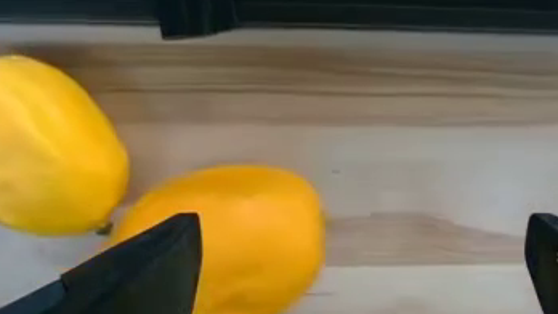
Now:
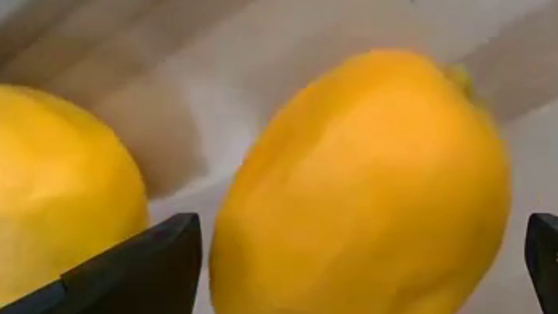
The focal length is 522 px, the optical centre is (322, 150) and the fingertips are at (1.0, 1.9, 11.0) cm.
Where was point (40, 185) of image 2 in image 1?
[86, 155]
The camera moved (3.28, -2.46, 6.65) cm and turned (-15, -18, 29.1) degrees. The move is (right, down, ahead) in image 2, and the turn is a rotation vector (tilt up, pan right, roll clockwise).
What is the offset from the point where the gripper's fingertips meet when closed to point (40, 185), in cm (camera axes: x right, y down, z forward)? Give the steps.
In image 1: (86, 155)
Lens distortion: small
Without the rotation = (86, 155) rotated by (15, 18, -29.1) degrees = (254, 94)
Shift in x = 254 - 40 = 214 px
Pixels from centre = 254 - 322 = -68 px
Depth = (focal length · move right - pixels from centre · move ahead) / shift = (522 · 3.28 - (-68) · 6.65) / 214 = (1712.16 - (-452.2)) / 214 = 2164.36 / 214 = 10.1 cm
Right of the camera = (x - centre x) · depth / focal length = (40 - 322) · 10.1 / 522 = -5.5 cm
Down from the camera = (y - centre y) · depth / focal length = (185 - 150) · 10.1 / 522 = 0.7 cm
Offset = (right, down, depth) - fingertips = (-5.5, 0.7, 10.1) - (1.0, 1.9, 11.0) = (-6.5, -1.2, -0.9) cm
Would closing now pinch that exact spot? no
